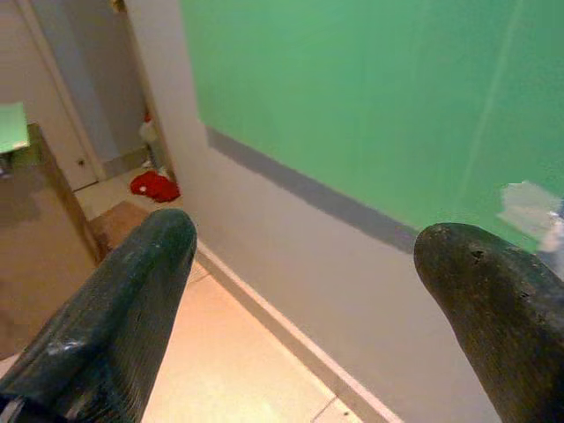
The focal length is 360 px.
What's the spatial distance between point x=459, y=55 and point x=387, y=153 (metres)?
About 0.128 metres.
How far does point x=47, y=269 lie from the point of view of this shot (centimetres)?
Around 90.1 centimetres.
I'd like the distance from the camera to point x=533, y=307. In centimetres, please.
Somewhere near 6.3 centimetres.
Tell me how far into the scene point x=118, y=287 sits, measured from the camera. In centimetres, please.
It's about 6.4 centimetres away.
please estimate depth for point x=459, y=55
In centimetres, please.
About 30.6 centimetres.
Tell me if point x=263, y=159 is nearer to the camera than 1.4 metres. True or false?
True.
